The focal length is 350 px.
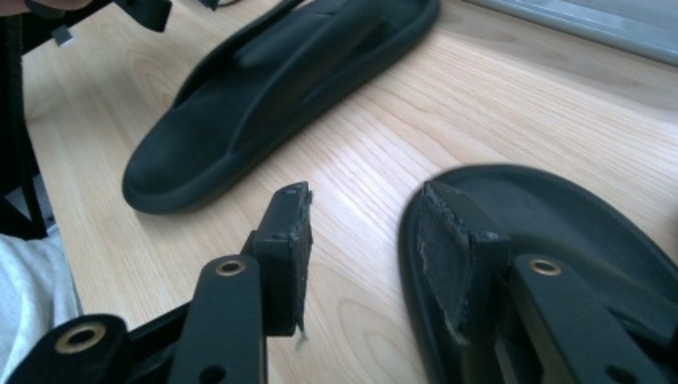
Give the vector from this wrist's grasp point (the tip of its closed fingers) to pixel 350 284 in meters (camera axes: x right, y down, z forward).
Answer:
(-0.002, 0.044, 0.077)

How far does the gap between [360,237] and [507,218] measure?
0.079 m

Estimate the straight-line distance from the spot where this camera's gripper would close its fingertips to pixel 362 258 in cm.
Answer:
8.9

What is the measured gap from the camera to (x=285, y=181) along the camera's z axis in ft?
0.781

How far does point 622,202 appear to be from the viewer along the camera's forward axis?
0.589ft

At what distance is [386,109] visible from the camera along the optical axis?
0.826 ft

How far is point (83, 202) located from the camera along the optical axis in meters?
0.272

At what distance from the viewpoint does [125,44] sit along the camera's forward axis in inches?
15.68

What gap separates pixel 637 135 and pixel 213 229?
262mm

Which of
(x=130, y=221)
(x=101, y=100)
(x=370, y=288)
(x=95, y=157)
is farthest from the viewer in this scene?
(x=101, y=100)

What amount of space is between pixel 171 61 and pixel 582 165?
367 millimetres

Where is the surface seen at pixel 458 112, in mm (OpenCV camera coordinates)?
(81, -53, 235)

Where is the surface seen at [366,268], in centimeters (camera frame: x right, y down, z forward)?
(1.6, 4.2, 19.2)

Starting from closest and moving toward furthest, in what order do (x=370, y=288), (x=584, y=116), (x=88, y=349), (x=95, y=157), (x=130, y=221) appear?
(x=88, y=349) < (x=370, y=288) < (x=584, y=116) < (x=130, y=221) < (x=95, y=157)

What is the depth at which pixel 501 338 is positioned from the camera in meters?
0.070

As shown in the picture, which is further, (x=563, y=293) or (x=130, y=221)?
(x=130, y=221)

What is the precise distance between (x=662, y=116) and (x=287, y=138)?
233 mm

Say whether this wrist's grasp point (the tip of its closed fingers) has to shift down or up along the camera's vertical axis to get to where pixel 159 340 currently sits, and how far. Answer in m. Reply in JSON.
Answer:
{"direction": "down", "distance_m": 0.021}

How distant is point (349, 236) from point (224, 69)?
0.173m

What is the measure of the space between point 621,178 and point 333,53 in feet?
0.601

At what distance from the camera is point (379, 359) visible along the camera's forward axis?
0.547ft

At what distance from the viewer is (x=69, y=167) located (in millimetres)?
301

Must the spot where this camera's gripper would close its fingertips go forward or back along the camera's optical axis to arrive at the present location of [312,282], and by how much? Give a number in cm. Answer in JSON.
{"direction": "forward", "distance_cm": 8.3}

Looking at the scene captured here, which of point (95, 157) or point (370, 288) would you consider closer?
point (370, 288)

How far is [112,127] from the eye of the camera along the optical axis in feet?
1.042

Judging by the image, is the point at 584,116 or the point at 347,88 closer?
the point at 584,116

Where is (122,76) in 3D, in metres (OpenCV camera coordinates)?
(-0.226, -0.121, 0.361)
